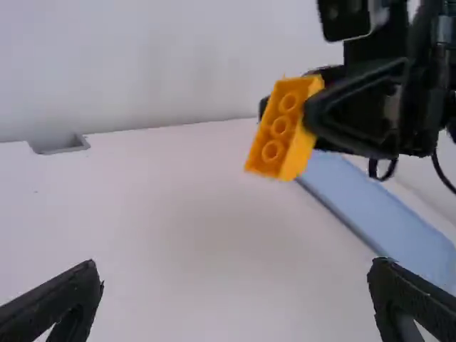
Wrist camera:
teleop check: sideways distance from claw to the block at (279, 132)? right by 0.026 meters
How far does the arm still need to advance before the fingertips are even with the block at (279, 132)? 0.089 meters
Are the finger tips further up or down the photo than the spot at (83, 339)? up
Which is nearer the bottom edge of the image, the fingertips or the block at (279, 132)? the fingertips
